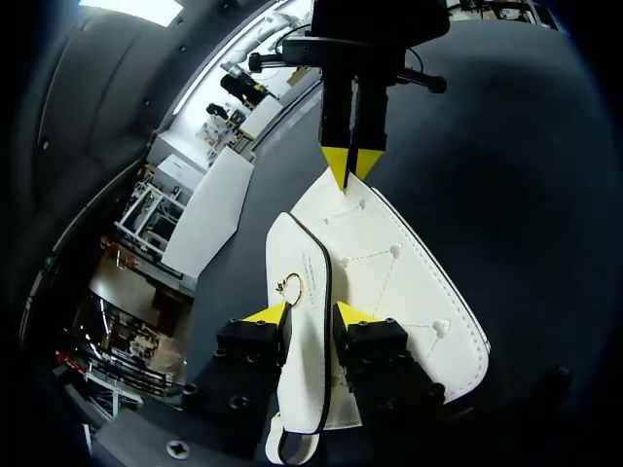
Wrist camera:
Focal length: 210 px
farther from camera: the spot at x=204, y=127 or the spot at x=458, y=143?
the spot at x=204, y=127
please estimate depth for the spot at x=420, y=275
89 mm
Identify the one closer to the camera: the spot at x=319, y=273 or the spot at x=415, y=229.
the spot at x=319, y=273
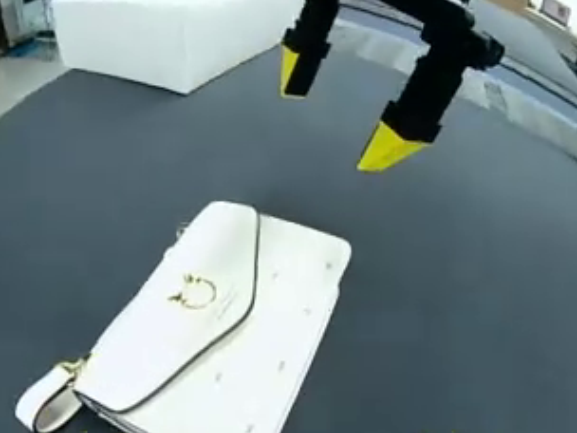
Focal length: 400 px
farther from camera: the bag near x=213, y=340 or the spot at x=473, y=204?
the spot at x=473, y=204
please estimate depth for the spot at x=19, y=209
385 mm
Identify the one closer to the camera: the spot at x=310, y=116 or the spot at x=253, y=251.
the spot at x=253, y=251
